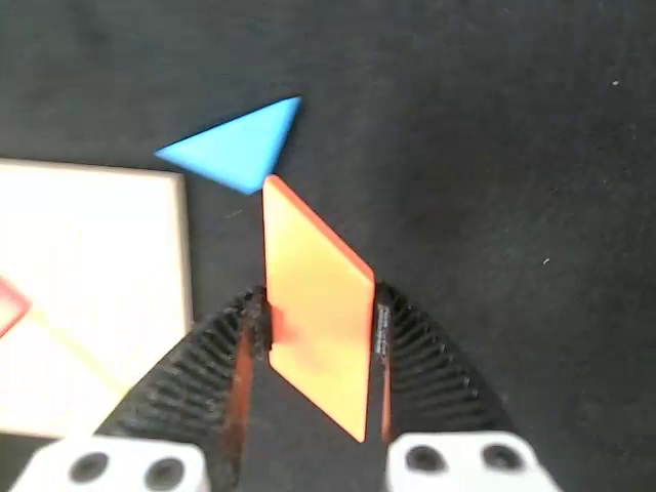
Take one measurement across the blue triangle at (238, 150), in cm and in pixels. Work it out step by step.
Real span ≈ 2.5 cm
Edges: (227, 122), (255, 191)
Apparent span = √((255 − 227)² + (191 − 122)²) = 74 px
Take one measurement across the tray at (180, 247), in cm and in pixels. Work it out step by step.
Real span ≈ 6.9 cm
Edges: (22, 298), (191, 298)
Apparent span = 191 − 22 = 169 px
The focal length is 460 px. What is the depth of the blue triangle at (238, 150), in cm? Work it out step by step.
Distance = focal length × real span ÷ apparent span = 460 × 2.5 ÷ 74 = 15.5 cm
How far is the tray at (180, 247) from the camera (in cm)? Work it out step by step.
Distance = focal length × real span ÷ apparent span = 460 × 6.9 ÷ 169 = 18.8 cm
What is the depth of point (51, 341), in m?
0.19
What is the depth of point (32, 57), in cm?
15.3
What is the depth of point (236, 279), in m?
0.18
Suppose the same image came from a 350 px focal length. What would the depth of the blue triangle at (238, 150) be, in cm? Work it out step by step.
Distance = focal length × real span ÷ apparent span = 350 × 2.5 ÷ 74 = 11.8 cm
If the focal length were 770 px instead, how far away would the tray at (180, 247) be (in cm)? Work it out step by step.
Distance = focal length × real span ÷ apparent span = 770 × 6.9 ÷ 169 = 31.4 cm
